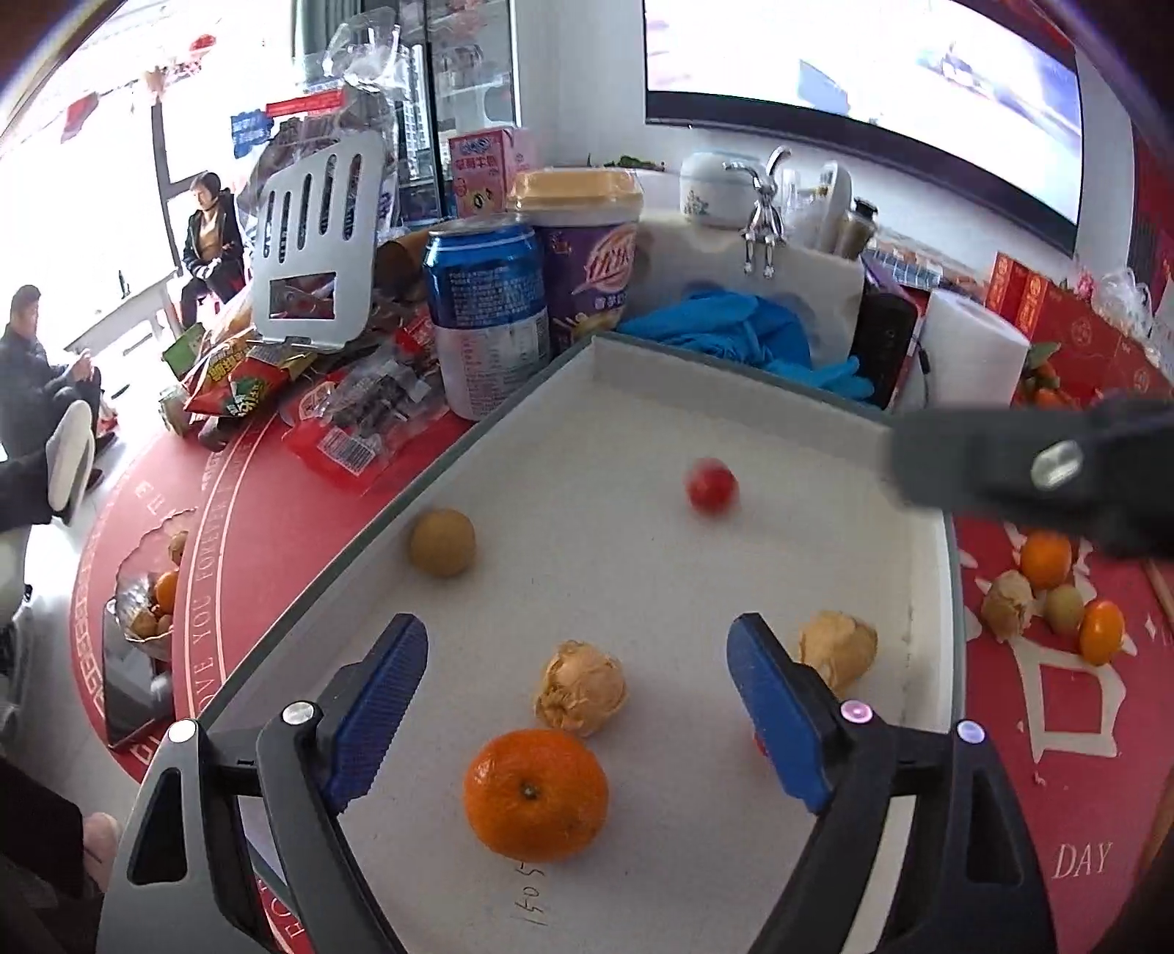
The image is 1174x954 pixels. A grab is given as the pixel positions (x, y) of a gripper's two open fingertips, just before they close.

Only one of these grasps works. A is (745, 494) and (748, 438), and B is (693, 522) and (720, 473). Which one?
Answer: B

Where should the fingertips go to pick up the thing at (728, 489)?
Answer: [[680, 541], [723, 458]]

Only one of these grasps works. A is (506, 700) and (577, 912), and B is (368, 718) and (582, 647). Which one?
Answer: A

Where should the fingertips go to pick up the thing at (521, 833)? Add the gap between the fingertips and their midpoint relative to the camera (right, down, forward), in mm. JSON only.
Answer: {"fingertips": [[457, 858], [621, 742]], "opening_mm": 60, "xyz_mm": [-10, 84, 106]}

